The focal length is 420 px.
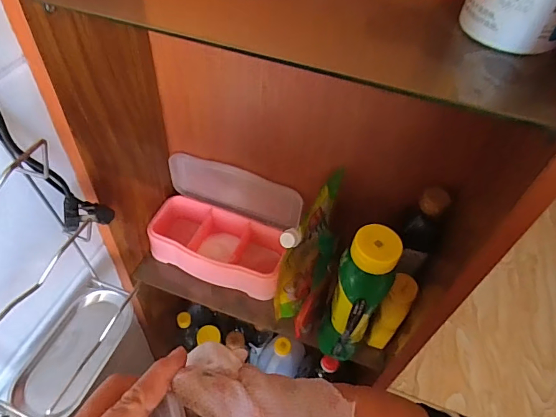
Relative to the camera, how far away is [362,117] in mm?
495

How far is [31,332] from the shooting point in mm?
506

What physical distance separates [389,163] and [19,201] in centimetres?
42.7

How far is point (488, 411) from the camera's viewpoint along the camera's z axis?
1.305 m

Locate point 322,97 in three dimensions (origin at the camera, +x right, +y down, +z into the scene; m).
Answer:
(0.052, -0.131, 0.493)

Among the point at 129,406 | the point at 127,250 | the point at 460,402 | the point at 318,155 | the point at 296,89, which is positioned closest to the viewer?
the point at 129,406

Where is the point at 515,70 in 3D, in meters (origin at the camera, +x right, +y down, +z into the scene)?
(0.176, -0.102, 0.313)

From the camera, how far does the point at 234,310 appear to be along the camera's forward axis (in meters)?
0.660

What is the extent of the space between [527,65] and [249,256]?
47.2 centimetres

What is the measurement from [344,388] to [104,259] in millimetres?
454

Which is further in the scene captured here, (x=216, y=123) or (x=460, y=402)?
(x=460, y=402)

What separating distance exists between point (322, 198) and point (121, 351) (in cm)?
55.1

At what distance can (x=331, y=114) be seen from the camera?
1.667 ft

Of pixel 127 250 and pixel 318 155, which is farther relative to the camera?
pixel 127 250

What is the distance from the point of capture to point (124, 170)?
0.555 metres

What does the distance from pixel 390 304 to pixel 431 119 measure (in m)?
0.239

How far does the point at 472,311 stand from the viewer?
1562mm

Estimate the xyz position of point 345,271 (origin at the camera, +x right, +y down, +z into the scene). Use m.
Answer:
(0.078, 0.073, 0.484)

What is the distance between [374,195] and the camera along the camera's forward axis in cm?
60.7

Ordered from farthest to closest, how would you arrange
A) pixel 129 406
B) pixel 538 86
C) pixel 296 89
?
1. pixel 296 89
2. pixel 538 86
3. pixel 129 406

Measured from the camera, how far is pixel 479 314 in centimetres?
154.9

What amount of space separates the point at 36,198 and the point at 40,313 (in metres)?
0.173

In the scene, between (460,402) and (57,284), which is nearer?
(57,284)
